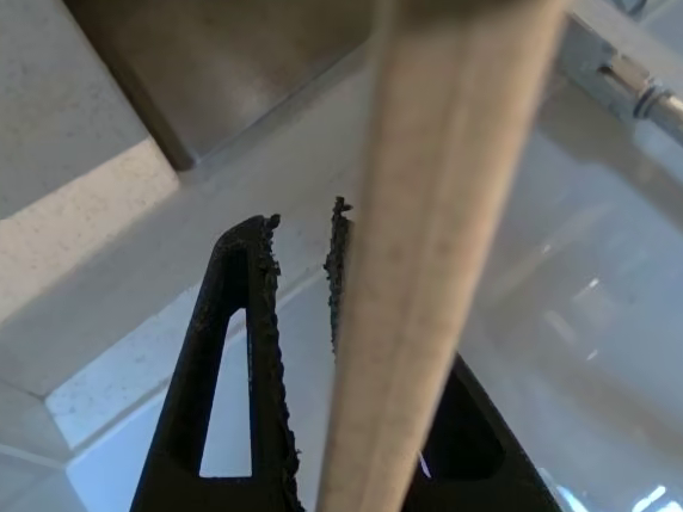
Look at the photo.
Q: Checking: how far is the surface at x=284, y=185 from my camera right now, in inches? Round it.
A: About 20 inches.
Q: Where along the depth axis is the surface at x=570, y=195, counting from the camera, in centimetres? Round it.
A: About 52 centimetres.
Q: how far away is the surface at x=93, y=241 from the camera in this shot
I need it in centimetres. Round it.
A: About 41 centimetres.
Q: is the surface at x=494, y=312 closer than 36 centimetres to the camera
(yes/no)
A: No.
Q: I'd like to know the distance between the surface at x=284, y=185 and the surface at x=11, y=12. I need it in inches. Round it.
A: About 10 inches.
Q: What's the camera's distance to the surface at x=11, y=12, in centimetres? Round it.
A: About 27 centimetres.
